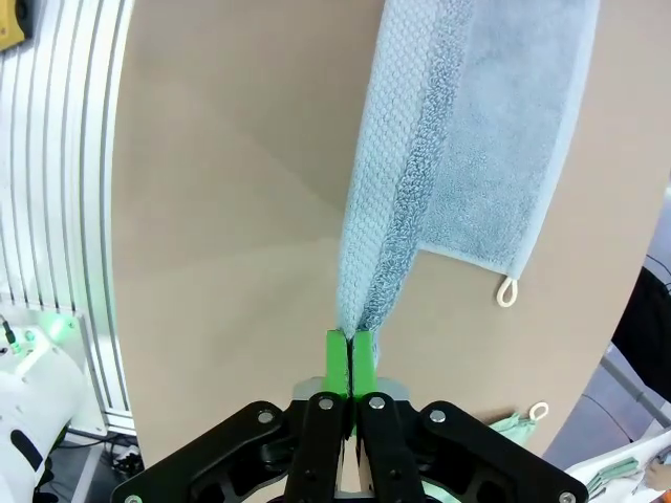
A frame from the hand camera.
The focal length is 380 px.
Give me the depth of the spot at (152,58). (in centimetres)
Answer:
23.2 cm.
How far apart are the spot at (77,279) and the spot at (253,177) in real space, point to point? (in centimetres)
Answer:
33.0 cm.
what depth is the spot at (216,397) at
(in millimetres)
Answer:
353 mm.
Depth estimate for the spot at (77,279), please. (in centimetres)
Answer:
42.3 cm.
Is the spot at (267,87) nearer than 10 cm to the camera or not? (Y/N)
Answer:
N.
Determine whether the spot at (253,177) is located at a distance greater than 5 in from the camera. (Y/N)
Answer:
Y.
